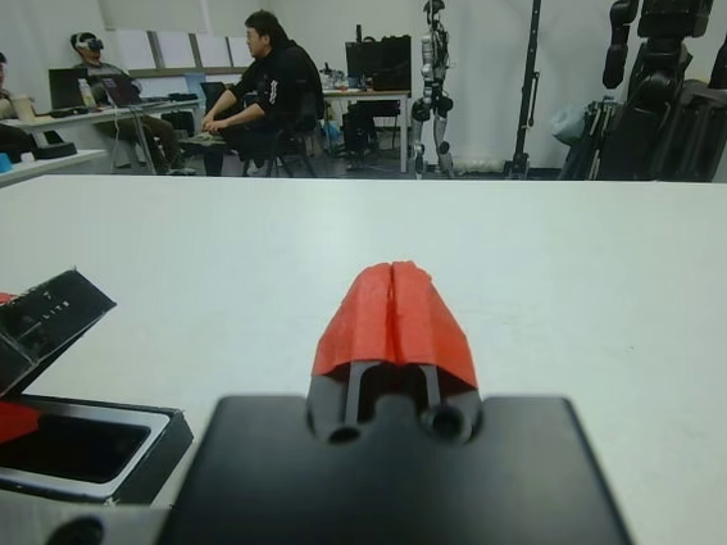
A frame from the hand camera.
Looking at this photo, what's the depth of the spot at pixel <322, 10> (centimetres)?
290.2cm.
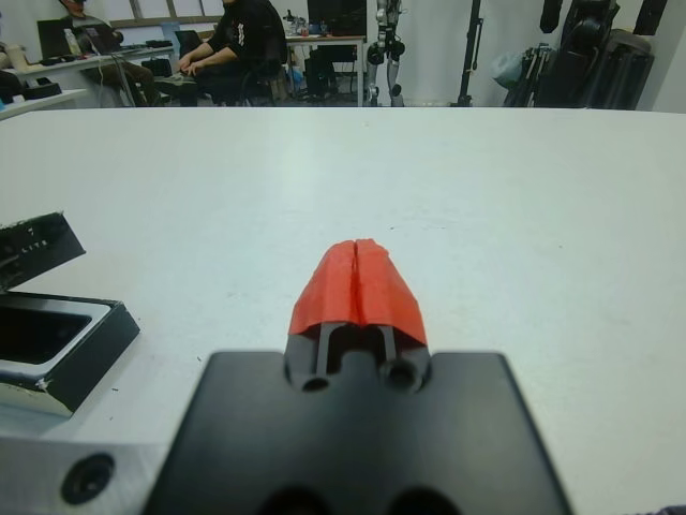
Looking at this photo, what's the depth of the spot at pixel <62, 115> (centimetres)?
60.5cm.
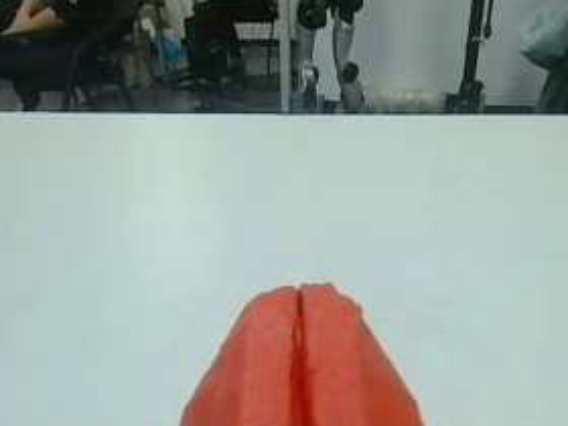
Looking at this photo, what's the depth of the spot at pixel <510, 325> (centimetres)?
25.3cm.
